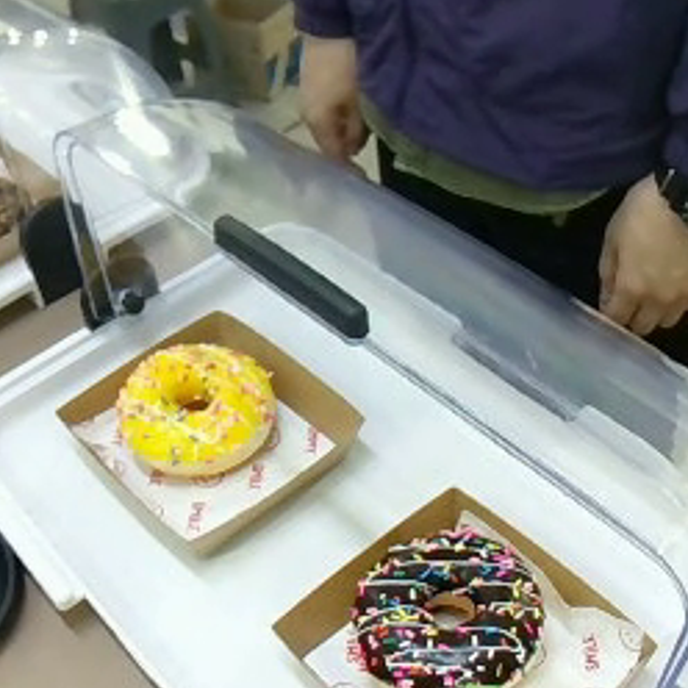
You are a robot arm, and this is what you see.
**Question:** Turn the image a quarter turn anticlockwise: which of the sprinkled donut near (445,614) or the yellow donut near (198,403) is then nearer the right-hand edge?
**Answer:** The sprinkled donut

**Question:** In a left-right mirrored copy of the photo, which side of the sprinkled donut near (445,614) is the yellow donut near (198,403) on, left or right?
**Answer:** Right

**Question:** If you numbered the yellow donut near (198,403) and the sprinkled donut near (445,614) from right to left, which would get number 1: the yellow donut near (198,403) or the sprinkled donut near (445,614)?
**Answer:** The sprinkled donut

